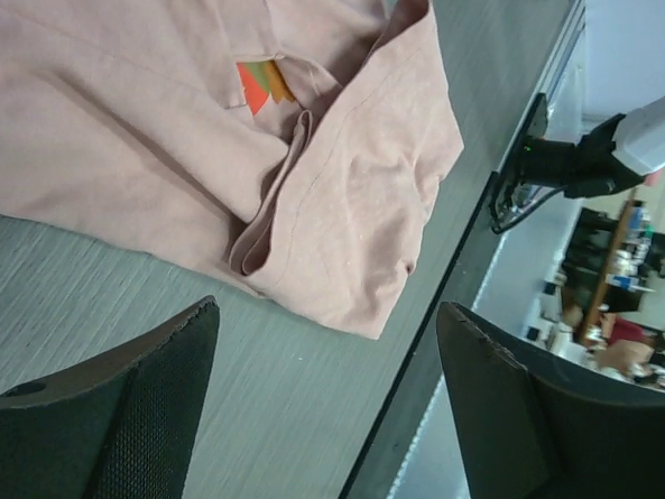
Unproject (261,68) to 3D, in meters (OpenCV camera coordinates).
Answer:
(-0.037, -0.094, 0.229)

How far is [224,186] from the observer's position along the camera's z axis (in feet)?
0.69

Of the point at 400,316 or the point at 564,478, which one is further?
the point at 400,316

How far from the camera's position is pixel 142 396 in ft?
0.28

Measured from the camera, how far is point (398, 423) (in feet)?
1.66

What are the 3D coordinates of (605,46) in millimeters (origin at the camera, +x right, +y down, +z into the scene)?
(461, -344, 731)

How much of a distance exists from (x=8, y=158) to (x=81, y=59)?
0.134ft

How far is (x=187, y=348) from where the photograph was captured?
0.372ft

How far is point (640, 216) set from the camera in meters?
2.77

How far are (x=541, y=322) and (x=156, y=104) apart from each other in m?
1.01

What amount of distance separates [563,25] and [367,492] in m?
0.69

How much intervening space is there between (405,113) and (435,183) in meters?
0.09

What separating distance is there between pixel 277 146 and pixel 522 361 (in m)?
0.18

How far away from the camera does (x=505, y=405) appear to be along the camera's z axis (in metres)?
0.09

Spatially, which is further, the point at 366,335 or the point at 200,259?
the point at 366,335

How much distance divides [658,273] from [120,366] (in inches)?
172.53

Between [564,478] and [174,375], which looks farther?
[174,375]

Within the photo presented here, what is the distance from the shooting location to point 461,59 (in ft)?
1.36

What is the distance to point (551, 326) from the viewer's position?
1.03 metres

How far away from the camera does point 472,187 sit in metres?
0.52

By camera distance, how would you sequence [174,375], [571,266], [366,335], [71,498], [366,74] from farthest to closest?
[571,266] > [366,335] > [366,74] > [174,375] > [71,498]

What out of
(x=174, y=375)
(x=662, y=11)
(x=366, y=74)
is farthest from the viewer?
(x=662, y=11)

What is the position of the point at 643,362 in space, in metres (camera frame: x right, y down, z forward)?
(0.837, 0.305, 1.159)
